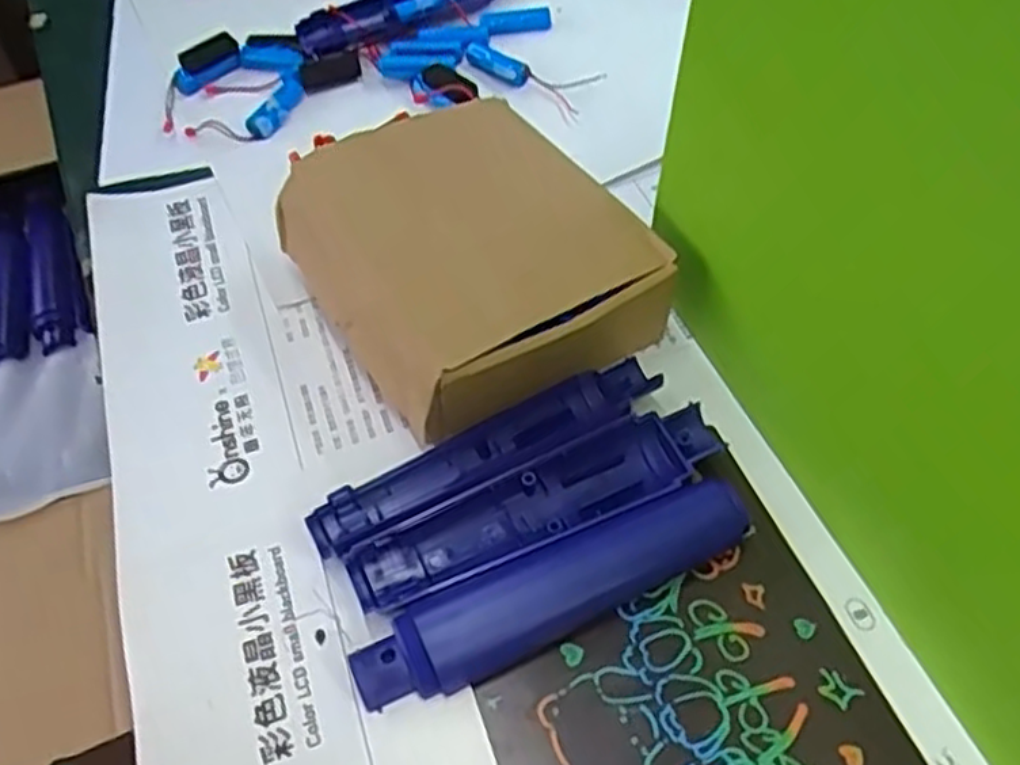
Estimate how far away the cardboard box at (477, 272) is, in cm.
44.7
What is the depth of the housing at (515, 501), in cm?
38.8
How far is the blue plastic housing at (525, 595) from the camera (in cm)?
36.9
